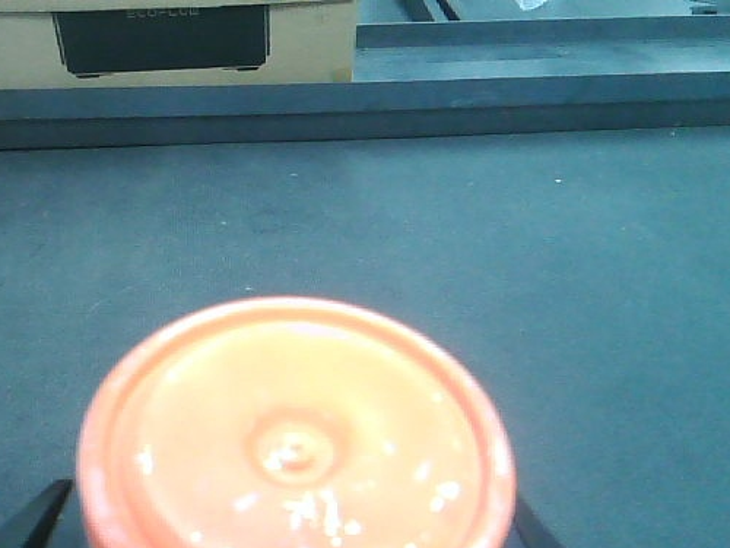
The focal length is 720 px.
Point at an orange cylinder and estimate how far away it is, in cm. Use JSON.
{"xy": [297, 482], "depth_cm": 8.4}
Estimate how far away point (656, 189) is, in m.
0.845
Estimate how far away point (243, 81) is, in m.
0.861
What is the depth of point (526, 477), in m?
0.539
